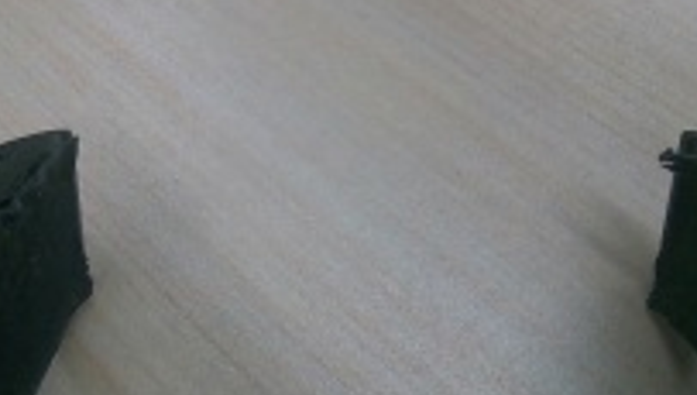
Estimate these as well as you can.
Question: How far does the camera sit from the surface at (496, 149)? Tell me briefly.
Answer: Maybe 0.120 m.

Question: Tell me the distance from the viewpoint to the surface at (272, 369). Tell me briefly.
Answer: Maybe 0.106 m.

Question: How far off is the surface at (104, 365) from whoever took this picture? Tell me briefly.
Answer: About 0.104 m from the camera.

Question: So how far away from us is the surface at (393, 238) in this picture? Tell me briefly.
Answer: The depth is 0.114 m.

Question: Please tell me the depth of the surface at (444, 101) as seen from the camera. Tell me briefly.
Answer: I'd say 0.123 m.

